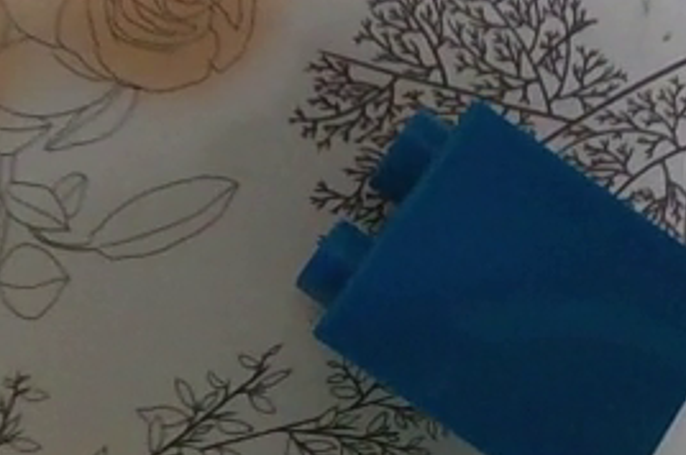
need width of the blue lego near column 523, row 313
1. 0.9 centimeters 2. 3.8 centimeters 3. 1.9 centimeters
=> 2. 3.8 centimeters
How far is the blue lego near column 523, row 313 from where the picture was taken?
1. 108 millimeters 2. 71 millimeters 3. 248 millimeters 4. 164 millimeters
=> 1. 108 millimeters
